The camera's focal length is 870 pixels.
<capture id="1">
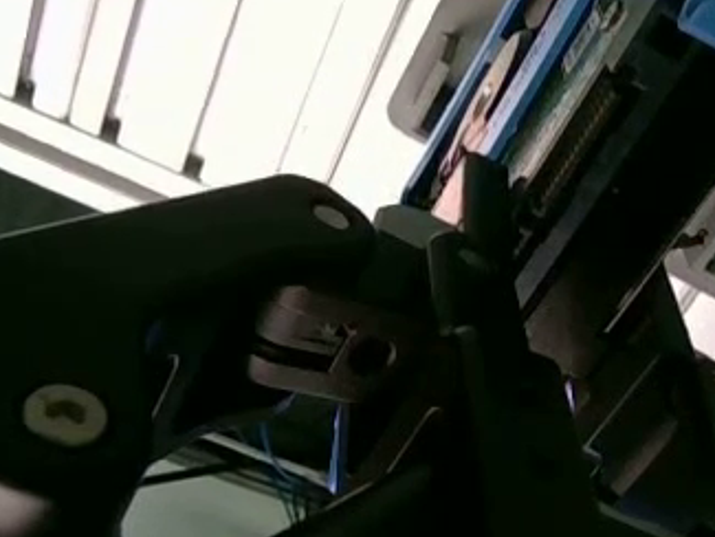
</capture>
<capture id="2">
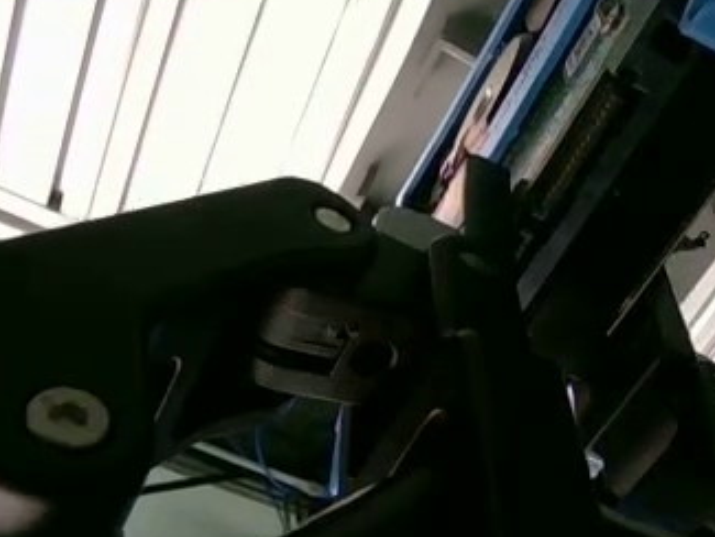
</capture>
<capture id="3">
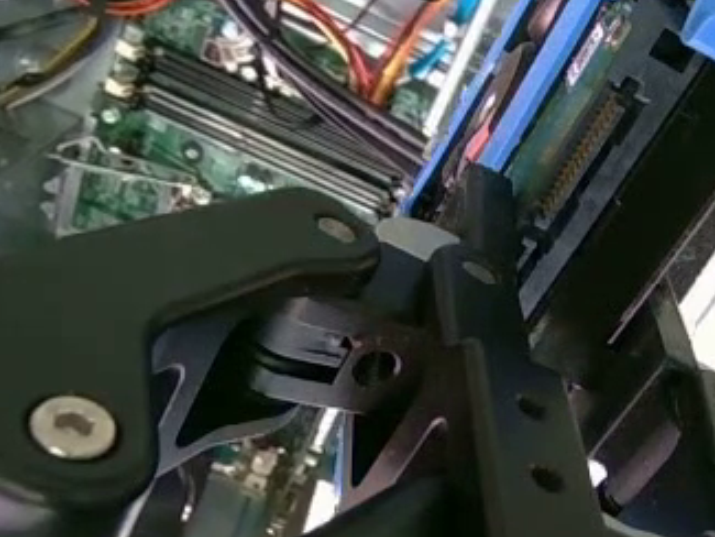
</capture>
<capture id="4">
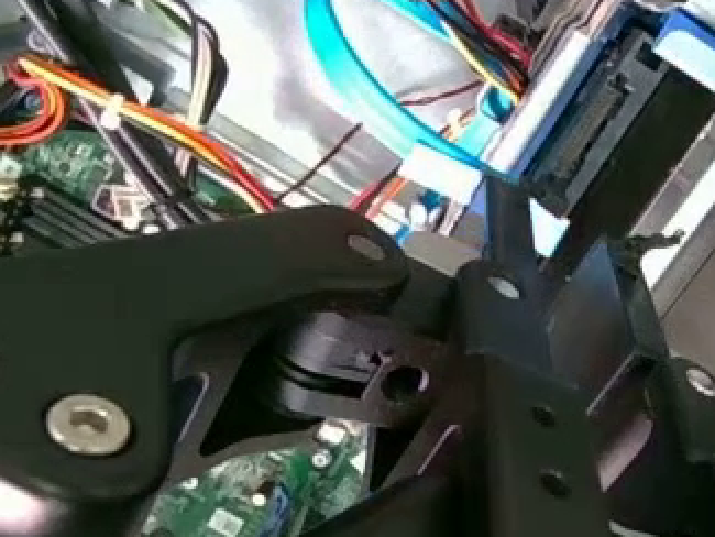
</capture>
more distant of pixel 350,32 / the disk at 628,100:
Pixel 350,32
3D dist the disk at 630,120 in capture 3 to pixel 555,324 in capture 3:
1.3 inches
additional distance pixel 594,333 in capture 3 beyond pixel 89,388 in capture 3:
2.3 inches
